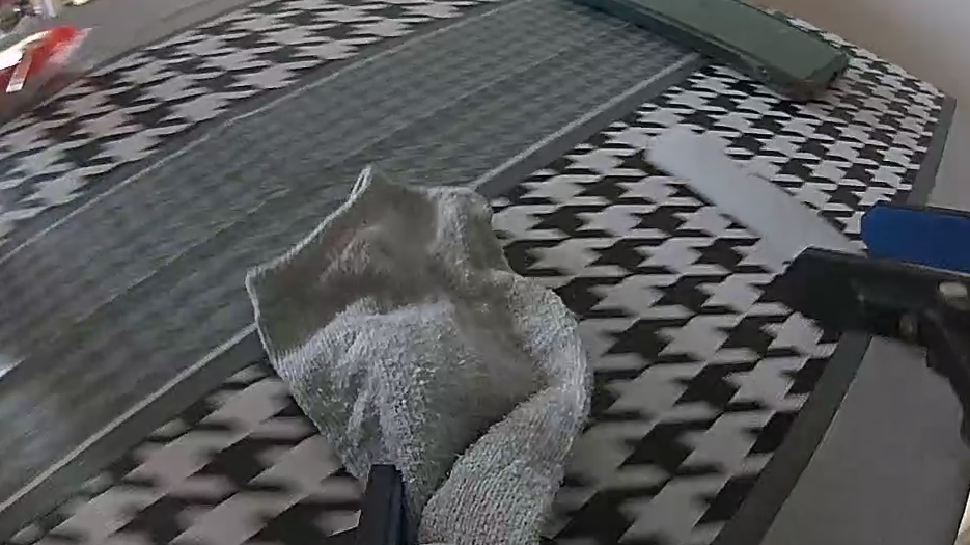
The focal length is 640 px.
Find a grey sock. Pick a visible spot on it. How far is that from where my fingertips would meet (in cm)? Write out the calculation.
Where the fingertips would meet: pixel (428, 487), depth ≈ 13.1 cm
Grey sock: pixel (425, 333), depth ≈ 15.2 cm
Ahead = object depth - fingertip depth = 15.2 - 13.1 = 2.1 cm
Right of the fingertips ≈ -0.1 cm
Down from the fingertips ≈ -3.2 cm
Total distance = √(ahead² + right² + down²) = √(2.1² + (-0.1)² + (-3.2)²) = 3.8 cm
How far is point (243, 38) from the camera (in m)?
0.313
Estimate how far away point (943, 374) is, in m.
0.106
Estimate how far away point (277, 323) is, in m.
0.171
